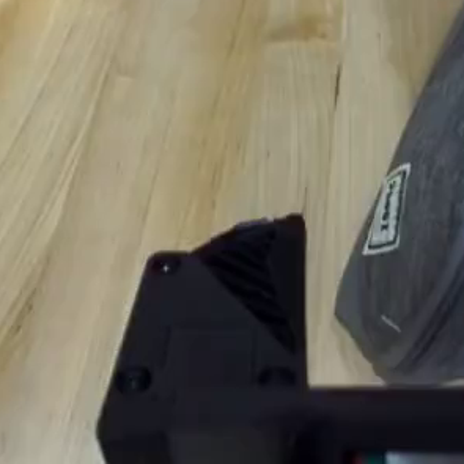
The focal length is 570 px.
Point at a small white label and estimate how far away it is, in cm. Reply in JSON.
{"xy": [386, 220], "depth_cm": 22.1}
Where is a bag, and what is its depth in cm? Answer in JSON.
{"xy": [445, 285], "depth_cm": 18.4}
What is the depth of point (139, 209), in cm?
29.1
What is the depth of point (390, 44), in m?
0.33
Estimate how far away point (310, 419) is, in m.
0.08
